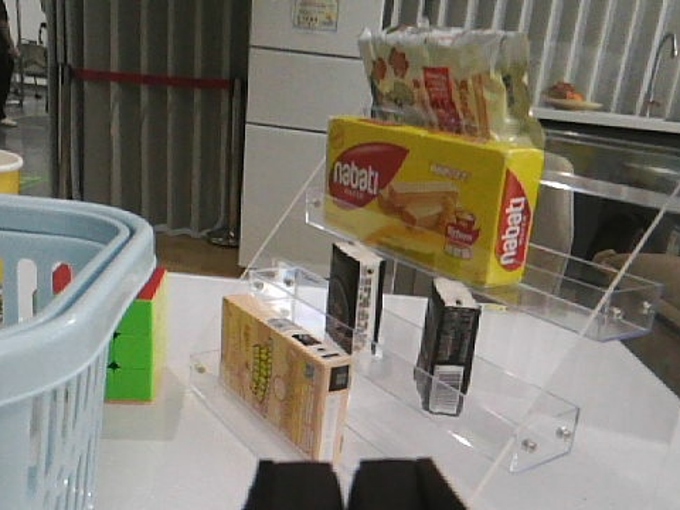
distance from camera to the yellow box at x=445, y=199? 490 mm or so.
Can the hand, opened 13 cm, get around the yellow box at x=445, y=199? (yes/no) Yes.
